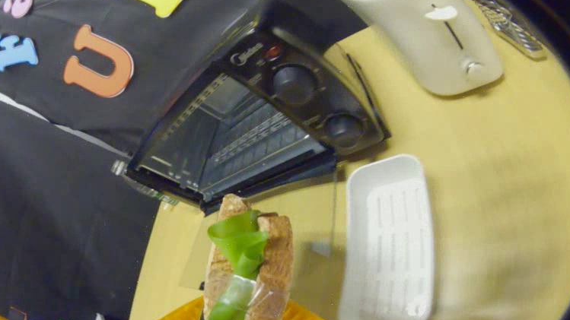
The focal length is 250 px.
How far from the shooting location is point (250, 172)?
346 mm

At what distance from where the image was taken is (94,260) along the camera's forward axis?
2.584ft

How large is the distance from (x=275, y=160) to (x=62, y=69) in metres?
0.93

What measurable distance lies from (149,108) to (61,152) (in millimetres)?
532

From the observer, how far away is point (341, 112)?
0.23 metres

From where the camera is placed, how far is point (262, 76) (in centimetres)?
19.3

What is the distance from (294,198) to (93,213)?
1.13 m

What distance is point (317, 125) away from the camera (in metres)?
0.24

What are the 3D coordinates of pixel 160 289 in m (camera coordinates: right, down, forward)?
(-0.270, 0.331, 0.423)

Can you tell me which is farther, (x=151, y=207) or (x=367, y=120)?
(x=151, y=207)

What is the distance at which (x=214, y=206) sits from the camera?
1.261 feet

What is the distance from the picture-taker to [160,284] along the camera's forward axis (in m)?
0.45

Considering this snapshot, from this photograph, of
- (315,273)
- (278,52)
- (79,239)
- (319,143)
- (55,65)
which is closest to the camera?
(278,52)

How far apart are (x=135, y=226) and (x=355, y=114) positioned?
1218 mm

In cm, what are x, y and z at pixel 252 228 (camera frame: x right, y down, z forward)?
(-1.5, 3.6, 11.0)

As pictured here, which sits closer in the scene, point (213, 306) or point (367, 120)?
point (213, 306)

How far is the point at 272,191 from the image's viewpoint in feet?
1.11

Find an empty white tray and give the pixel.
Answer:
(389, 245)
